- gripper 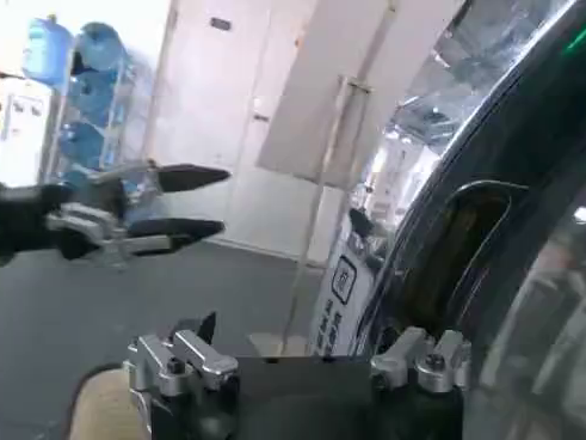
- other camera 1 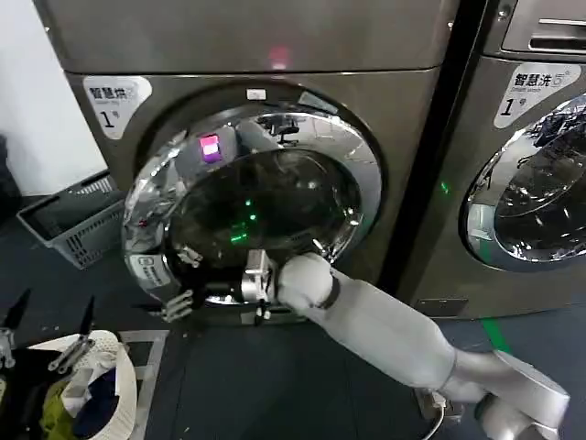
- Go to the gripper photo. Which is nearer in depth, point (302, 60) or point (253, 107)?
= point (302, 60)
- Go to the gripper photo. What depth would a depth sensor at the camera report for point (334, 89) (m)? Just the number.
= 1.35
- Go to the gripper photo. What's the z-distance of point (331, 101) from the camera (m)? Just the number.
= 1.36
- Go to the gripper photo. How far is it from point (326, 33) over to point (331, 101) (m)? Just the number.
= 0.21
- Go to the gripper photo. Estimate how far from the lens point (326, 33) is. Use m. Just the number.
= 1.30
